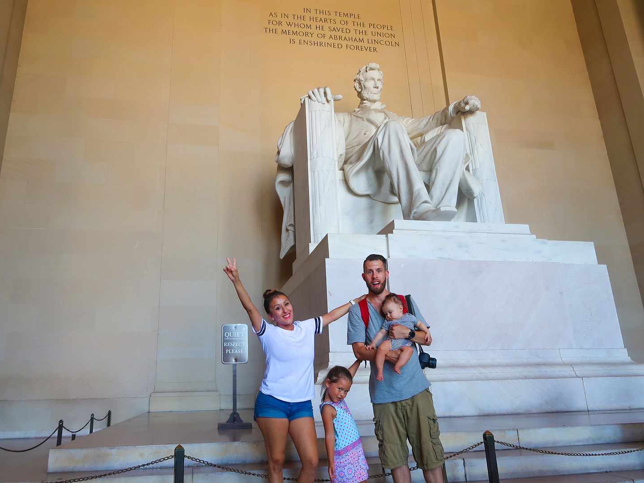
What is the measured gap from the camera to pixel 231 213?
668cm

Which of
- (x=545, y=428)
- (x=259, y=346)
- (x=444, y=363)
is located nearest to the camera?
(x=545, y=428)

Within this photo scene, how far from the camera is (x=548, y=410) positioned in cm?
361

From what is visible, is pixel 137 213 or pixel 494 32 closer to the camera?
pixel 137 213

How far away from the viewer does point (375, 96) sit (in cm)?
607

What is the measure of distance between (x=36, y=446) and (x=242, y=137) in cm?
425

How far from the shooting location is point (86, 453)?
2695mm

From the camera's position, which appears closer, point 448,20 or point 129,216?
point 129,216

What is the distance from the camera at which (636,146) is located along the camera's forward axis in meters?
7.50

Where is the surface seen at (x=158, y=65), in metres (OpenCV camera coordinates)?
(-2.14, -2.31, 7.07)

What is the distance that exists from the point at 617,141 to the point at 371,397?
7.18m

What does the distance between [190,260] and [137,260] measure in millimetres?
599

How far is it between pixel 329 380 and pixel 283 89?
5.81 m

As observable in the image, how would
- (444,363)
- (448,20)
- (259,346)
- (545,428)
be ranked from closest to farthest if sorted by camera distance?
(545,428)
(444,363)
(259,346)
(448,20)

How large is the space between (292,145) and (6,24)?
3.64 meters

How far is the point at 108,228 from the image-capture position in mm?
6222

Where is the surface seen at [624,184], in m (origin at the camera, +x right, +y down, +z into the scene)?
(4.33, -0.82, 7.70)

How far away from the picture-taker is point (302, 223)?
17.2ft

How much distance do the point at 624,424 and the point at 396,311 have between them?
1.65 m

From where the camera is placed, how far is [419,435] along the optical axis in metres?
2.19

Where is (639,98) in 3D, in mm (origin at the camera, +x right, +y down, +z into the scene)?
(4387, -1976, 7448)

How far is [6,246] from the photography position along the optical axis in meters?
5.90

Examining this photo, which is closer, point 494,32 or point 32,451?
point 32,451
